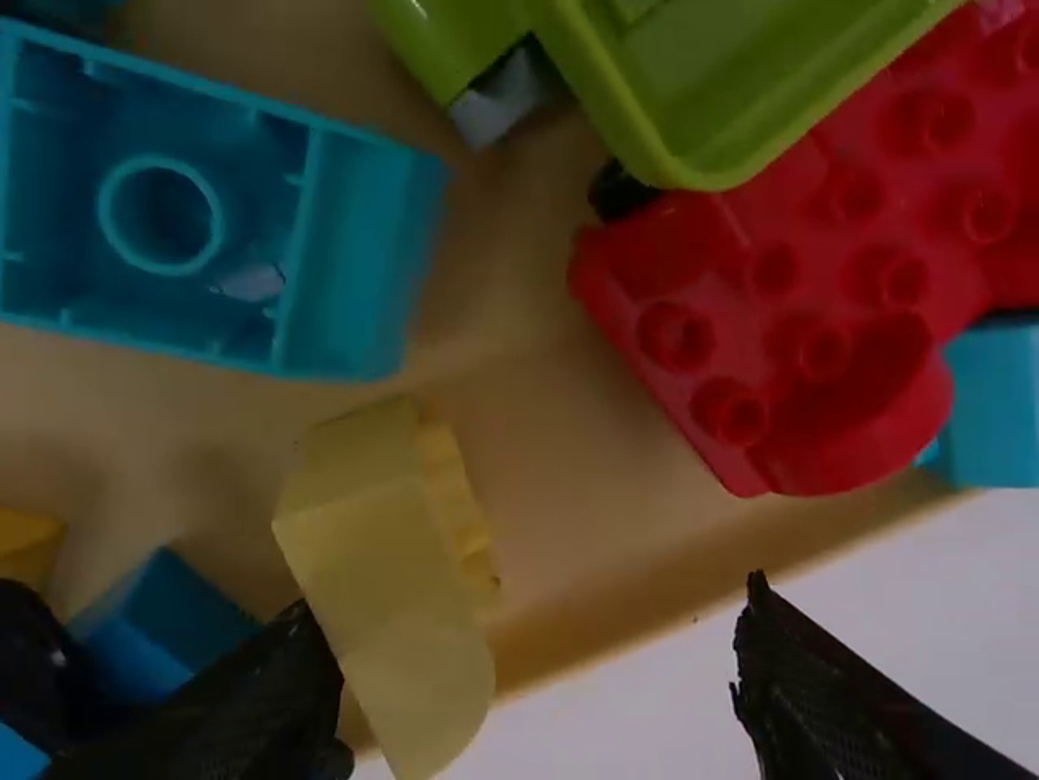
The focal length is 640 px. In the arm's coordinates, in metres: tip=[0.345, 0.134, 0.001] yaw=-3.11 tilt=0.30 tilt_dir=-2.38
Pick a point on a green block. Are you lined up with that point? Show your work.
Green block: at (732, 91)
Spot straight below the gripper: (505, 546)
Error right in the image ≈ 0.020 m
Error up in the image ≈ 0.072 m
Image right, in the arm's axes = (cos(yaw), sin(yaw)) = (cos(-3.11), sin(-3.11)) = (-1.000, -0.032)
Image up, in the arm's axes = (-sin(yaw), cos(yaw)) = (0.032, -1.000)
Move = error right × image right + error up × image up = 0.020 × (-1.000, -0.032) + 0.072 × (0.032, -1.000) = (-0.018, -0.073) m
Target = tip + move = (0.345, 0.134) + (-0.018, -0.073) = (0.327, 0.061) m
Length of the move = √((-0.018)² + (-0.073)²) = 0.075 m
Lined up (within 0.02 m)? 0.075 ≥ 0.02, so no
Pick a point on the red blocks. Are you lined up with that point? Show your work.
Red blocks: at (697, 309)
Spot straight below the gripper: (505, 546)
Error right in the image ≈ 0.023 m
Error up in the image ≈ 0.046 m
Image right, in the arm's axes = (cos(yaw), sin(yaw)) = (cos(-3.11), sin(-3.11)) = (-1.000, -0.032)
Image up, in the arm's axes = (-sin(yaw), cos(yaw)) = (0.032, -1.000)
Move = error right × image right + error up × image up = 0.023 × (-1.000, -0.032) + 0.046 × (0.032, -1.000) = (-0.022, -0.047) m
Target = tip + move = (0.345, 0.134) + (-0.022, -0.047) = (0.323, 0.087) m
Length of the move = √((-0.022)² + (-0.047)²) = 0.052 m
Lined up (within 0.02 m)? 0.052 ≥ 0.02, so no
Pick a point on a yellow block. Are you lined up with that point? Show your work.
Yellow block: at (382, 559)
Spot straight below the gripper: (505, 546)
Error right in the image ≈ -0.021 m
Error up in the image ≈ 0.017 m (measured in the arm's xy plane; from this camera angle, the point appears below the landing spot)
Image right, in the arm's axes = (cos(yaw), sin(yaw)) = (cos(-3.11), sin(-3.11)) = (-1.000, -0.032)
Image up, in the arm's axes = (-sin(yaw), cos(yaw)) = (0.032, -1.000)
Move = error right × image right + error up × image up = -0.021 × (-1.000, -0.032) + 0.017 × (0.032, -1.000) = (0.022, -0.016) m
Target = tip + move = (0.345, 0.134) + (0.022, -0.016) = (0.367, 0.118) m
Length of the move = √(0.022² + (-0.016)²) = 0.027 m
Lined up (within 0.02 m)? 0.027 ≥ 0.02, so no
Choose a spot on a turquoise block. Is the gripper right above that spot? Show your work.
Turquoise block: at (351, 244)
Spot straight below the gripper: (505, 546)
Error right in the image ≈ -0.023 m
Error up in the image ≈ 0.056 m
Image right, in the arm's axes = (cos(yaw), sin(yaw)) = (cos(-3.11), sin(-3.11)) = (-1.000, -0.032)
Image up, in the arm's axes = (-sin(yaw), cos(yaw)) = (0.032, -1.000)
Move = error right × image right + error up × image up = -0.023 × (-1.000, -0.032) + 0.056 × (0.032, -1.000) = (0.025, -0.055) m
Target = tip + move = (0.345, 0.134) + (0.025, -0.055) = (0.370, 0.079) m
Length of the move = √(0.025² + (-0.055)²) = 0.060 m
Lined up (within 0.02 m)? 0.060 ≥ 0.02, so no
